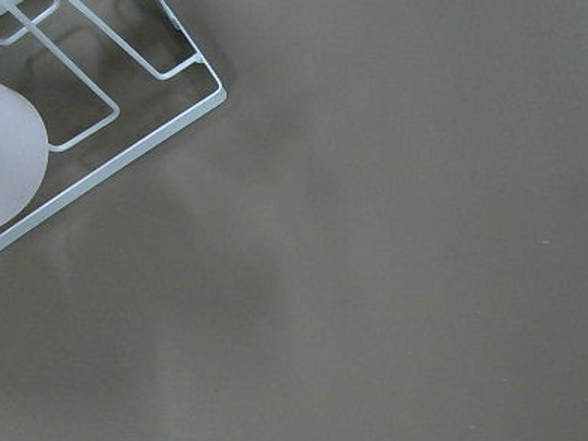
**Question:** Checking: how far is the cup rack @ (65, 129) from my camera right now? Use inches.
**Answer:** 16.9 in.

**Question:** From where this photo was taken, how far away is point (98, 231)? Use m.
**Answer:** 0.413 m.

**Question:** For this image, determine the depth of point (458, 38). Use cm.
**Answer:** 41.2 cm.

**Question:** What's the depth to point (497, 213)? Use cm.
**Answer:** 38.6 cm.

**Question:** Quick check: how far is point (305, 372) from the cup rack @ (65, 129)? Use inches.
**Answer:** 7.9 in.

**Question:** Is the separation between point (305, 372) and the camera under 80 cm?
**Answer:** Yes.

